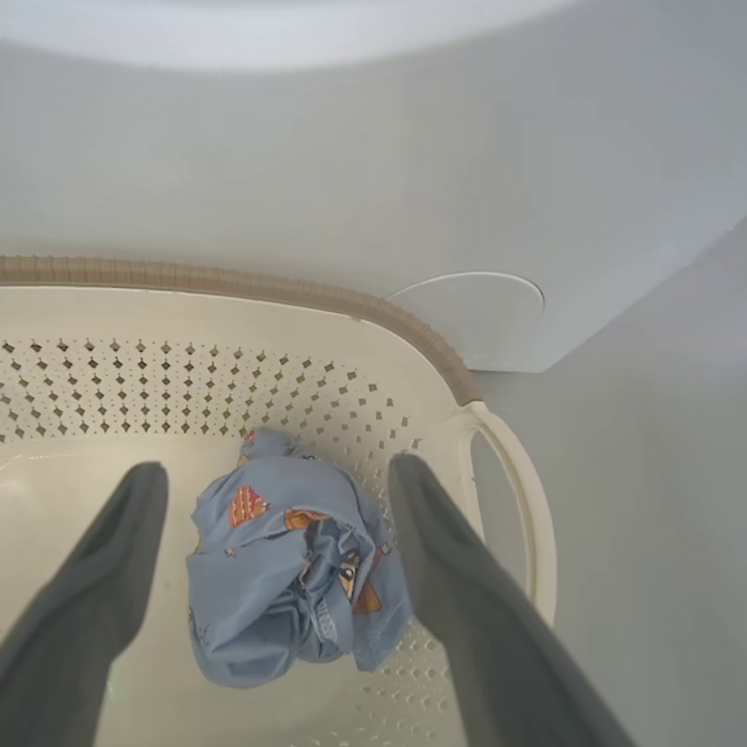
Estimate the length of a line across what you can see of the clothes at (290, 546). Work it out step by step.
Physical span ≈ 10.4 cm
Opposite edges: (275, 429), (306, 661)
Span in pixels = sqrt((306 - 275)^2 + (661 - 429)^2) = 234 px
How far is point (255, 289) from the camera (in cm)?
23.3
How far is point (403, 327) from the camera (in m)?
0.232
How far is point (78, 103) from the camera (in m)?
0.170
